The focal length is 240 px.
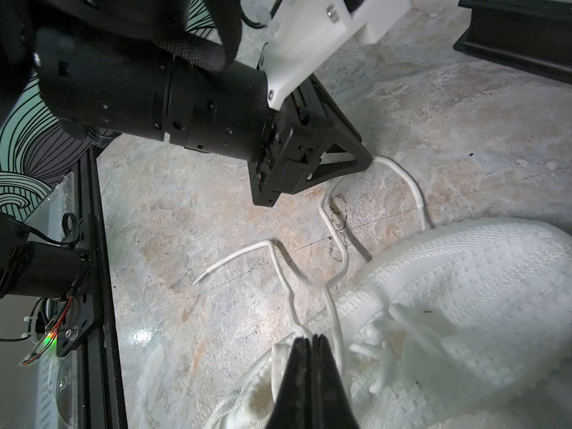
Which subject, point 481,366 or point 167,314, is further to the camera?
point 167,314

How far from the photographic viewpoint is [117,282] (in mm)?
343

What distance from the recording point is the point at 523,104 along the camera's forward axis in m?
0.170

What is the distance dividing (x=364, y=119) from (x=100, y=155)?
0.539 metres

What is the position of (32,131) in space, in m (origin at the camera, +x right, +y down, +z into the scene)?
(-0.490, -0.151, 0.512)

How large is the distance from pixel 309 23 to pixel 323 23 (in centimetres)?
1.1

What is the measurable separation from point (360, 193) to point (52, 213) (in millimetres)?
609

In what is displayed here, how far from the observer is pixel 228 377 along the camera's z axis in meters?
0.215

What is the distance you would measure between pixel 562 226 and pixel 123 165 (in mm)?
574

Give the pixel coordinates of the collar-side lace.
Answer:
(276, 256)

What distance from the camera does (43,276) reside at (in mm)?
333

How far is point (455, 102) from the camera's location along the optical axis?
0.197m

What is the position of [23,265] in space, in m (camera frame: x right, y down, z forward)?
(-0.313, 0.056, 0.319)

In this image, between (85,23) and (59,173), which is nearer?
(85,23)

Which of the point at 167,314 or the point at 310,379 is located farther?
the point at 167,314

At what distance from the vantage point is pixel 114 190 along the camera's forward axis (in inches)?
17.34

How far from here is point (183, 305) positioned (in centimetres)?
27.0

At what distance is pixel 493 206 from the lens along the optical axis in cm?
15.8
